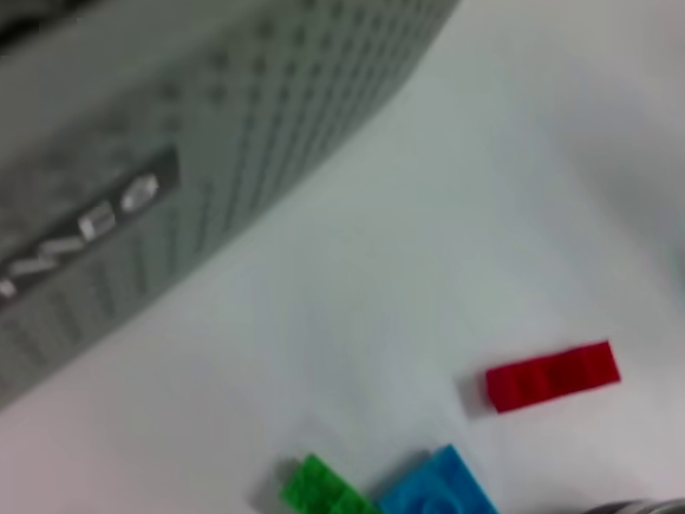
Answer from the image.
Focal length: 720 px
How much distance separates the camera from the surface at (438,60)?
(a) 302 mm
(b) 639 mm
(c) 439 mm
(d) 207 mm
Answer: (a)
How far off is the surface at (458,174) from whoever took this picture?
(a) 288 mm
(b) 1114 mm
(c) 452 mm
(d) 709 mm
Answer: (a)
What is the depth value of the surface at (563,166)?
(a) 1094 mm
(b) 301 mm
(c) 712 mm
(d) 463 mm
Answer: (b)
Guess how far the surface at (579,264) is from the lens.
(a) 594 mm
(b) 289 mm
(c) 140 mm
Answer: (b)
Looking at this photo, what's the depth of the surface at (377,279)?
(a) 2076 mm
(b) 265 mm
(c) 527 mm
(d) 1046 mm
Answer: (b)
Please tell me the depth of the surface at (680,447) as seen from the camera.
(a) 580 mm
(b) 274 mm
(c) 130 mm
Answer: (b)
